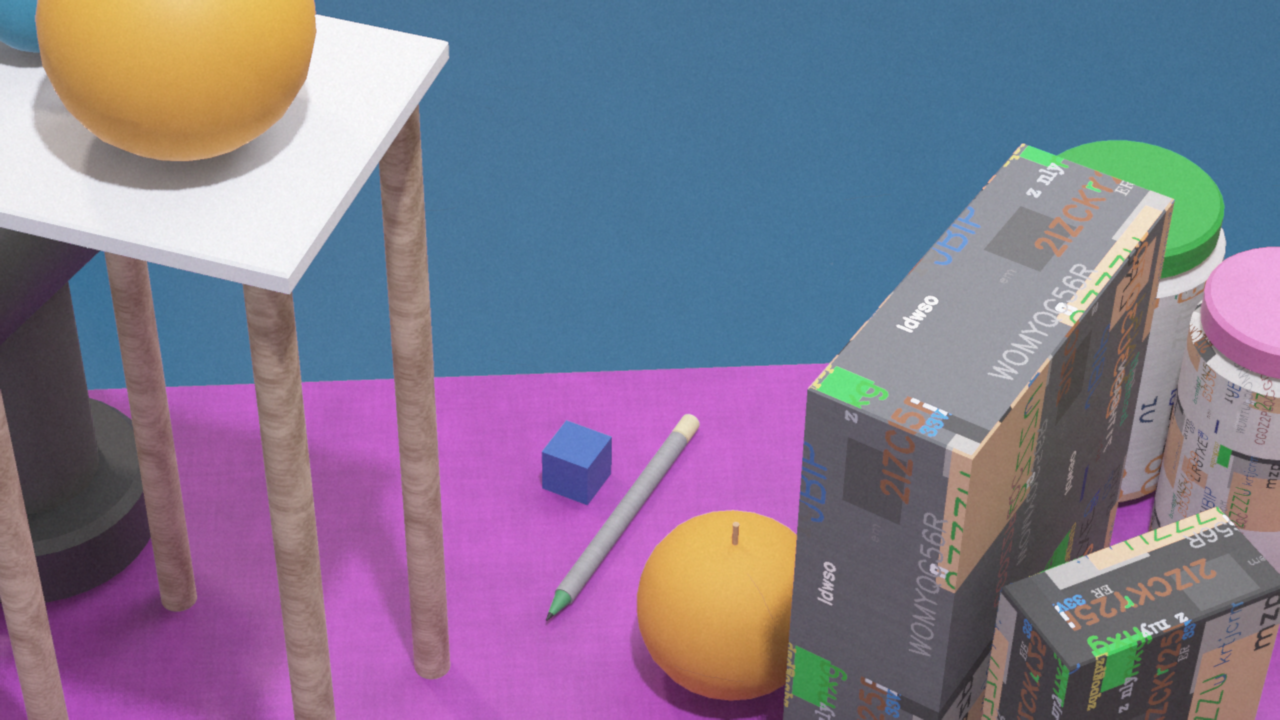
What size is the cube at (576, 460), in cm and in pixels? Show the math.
Actual size ≈ 3.1 cm
Edge pixels: (563, 496), (589, 428)
Size in the image = √((589 − 563)² + (496 − 428)²) = 73 px
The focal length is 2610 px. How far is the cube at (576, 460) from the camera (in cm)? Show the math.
Depth = focal length × actual size / size in the image = 2610 × 3.1 / 73 = 110.8 cm
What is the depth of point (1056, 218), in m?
0.904
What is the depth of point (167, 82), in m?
0.747
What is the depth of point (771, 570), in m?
0.987
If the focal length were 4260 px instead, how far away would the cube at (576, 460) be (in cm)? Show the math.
Depth = focal length × actual size / size in the image = 4260 × 3.1 / 73 = 180.9 cm
